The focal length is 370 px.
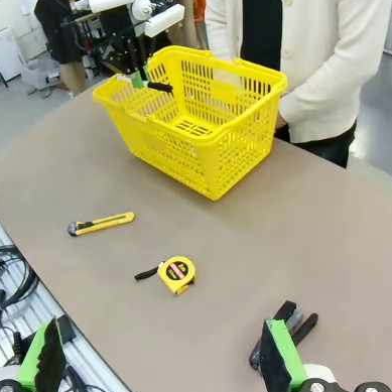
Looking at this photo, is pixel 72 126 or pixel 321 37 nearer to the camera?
pixel 321 37

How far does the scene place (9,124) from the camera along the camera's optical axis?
297.6 cm

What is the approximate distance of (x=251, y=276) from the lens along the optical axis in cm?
60.2

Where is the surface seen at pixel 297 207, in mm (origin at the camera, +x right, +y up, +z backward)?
(197, -22, -688)

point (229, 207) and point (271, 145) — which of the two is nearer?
point (229, 207)

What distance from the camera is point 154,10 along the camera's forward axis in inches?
20.44

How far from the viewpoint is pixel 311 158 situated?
0.774m

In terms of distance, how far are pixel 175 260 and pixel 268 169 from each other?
292 millimetres

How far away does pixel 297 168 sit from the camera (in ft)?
2.493

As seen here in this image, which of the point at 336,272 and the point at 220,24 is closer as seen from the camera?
the point at 336,272

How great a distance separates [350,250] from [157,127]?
40.3 cm

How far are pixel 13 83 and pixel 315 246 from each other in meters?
4.078

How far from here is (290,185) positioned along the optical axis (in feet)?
2.395

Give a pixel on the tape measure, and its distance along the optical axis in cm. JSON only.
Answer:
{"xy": [177, 273], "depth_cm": 60.8}

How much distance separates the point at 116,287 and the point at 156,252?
0.100m

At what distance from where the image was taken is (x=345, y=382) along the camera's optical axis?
453 millimetres

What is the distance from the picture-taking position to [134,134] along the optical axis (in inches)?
29.87

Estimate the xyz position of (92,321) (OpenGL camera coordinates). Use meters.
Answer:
(-0.176, -0.217, -0.584)
